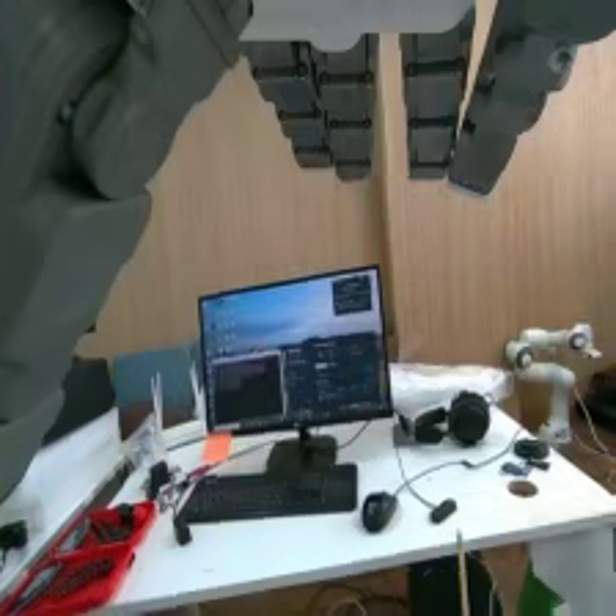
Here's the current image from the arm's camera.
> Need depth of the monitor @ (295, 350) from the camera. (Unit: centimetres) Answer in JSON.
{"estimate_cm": 109.9}
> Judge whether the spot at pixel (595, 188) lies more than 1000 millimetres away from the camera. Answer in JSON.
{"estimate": true}
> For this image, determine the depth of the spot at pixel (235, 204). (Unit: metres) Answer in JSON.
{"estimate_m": 2.733}
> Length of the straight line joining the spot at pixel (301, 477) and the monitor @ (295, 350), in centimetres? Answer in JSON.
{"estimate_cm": 26.5}
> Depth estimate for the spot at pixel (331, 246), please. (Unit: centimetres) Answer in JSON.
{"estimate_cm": 277.5}
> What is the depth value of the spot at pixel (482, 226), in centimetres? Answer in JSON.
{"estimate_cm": 262.2}
